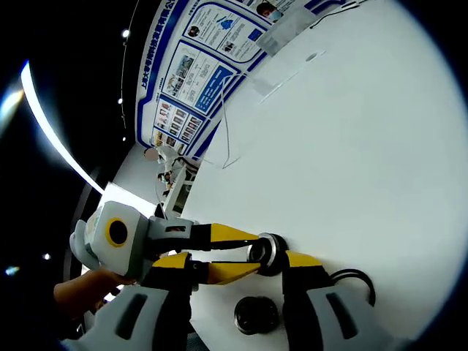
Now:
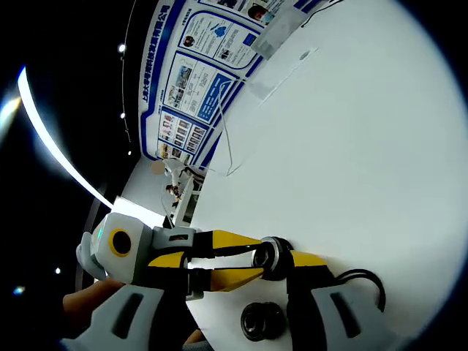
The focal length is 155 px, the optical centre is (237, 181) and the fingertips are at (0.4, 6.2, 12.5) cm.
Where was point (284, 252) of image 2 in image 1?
[280, 250]
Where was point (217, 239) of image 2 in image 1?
[215, 232]
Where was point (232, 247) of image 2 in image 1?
[230, 241]
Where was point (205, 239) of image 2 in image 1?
[202, 232]
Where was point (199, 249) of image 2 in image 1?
[196, 242]
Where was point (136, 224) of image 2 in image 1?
[133, 213]
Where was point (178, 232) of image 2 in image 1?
[174, 224]
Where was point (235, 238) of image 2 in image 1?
[233, 232]
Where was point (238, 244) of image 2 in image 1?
[236, 239]
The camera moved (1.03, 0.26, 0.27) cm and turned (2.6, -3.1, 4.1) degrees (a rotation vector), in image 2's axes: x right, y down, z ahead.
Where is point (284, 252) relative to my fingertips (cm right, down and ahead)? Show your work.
Match in image 1: (280, 250)
Lens distortion: large, but it has little effect on this depth
Corrected for the turn = (280, 250) rotated by (-2.6, 3.1, -4.1) degrees = (296, 256)
Shift in x = 296 - 284 = 12 px
Pixels from centre = 296 - 237 = 59 px
Depth = (focal length · move right - pixels from centre · move ahead) / shift = (155 · 1.03 - 59 · 0.27) / 12 = (159.65 - 15.93) / 12 = 143.72 / 12 = 12.0 cm
Right of the camera ≈ 4.1 cm
Down from the camera ≈ 6.2 cm
From the fingertips = (right, down, depth) - fingertips = (4.1, 6.2, 12.0) - (0.4, 6.2, 12.5) = (3.7, 0.0, -0.5) cm
Between the fingers? maybe
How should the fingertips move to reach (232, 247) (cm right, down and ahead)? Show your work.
Match in image 1: (230, 241)
Lens distortion: small
Corrected for the turn = (230, 241) rotated by (-2.6, 3.1, -4.1) degrees = (243, 249)
Shift in x = 243 - 232 = 11 px
Pixels from centre = 243 - 237 = 6 px
Depth = (focal length · move right - pixels from centre · move ahead) / shift = (155 · 1.03 - 6 · 0.27) / 11 = (159.65 - 1.62) / 11 = 158.03 / 11 = 14.4 cm
Right of the camera ≈ -0.5 cm
Down from the camera ≈ 6.6 cm
From the fingertips = (right, down, depth) - fingertips = (-0.5, 6.6, 14.4) - (0.4, 6.2, 12.5) = (-0.9, 0.4, 1.9) cm
Between the fingers? no
